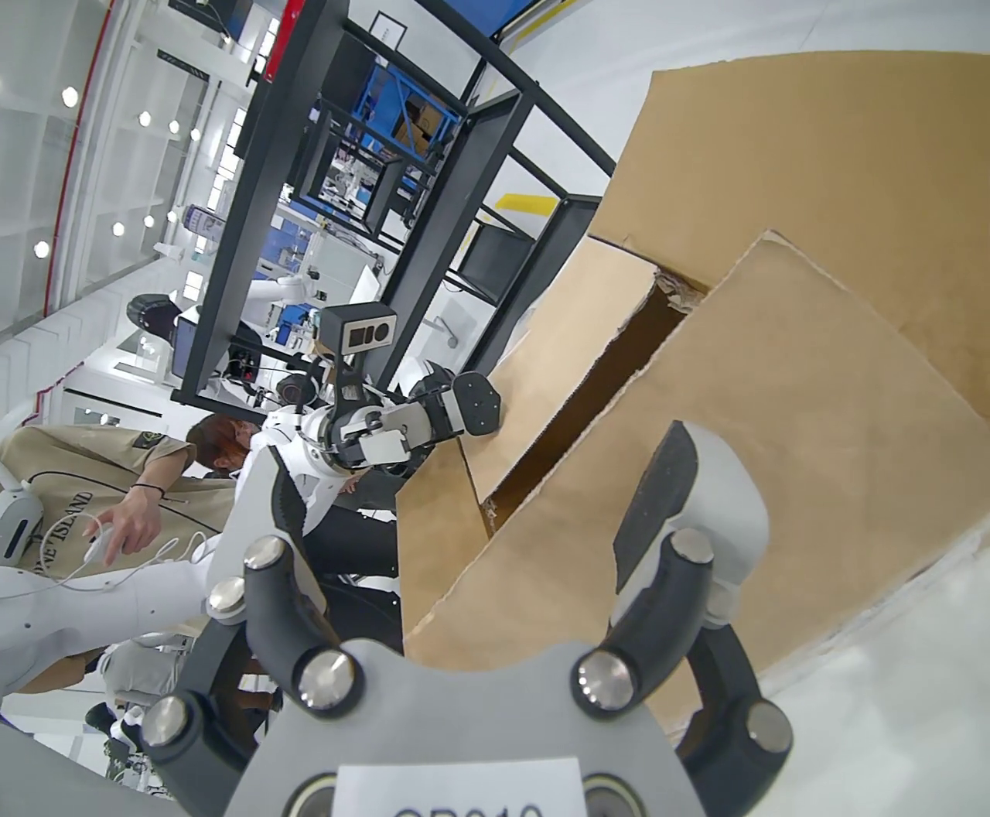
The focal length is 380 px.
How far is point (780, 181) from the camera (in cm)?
17.7
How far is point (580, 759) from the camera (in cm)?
5.1
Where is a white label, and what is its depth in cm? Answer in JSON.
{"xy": [461, 789], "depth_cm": 4.9}
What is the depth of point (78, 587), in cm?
41.5
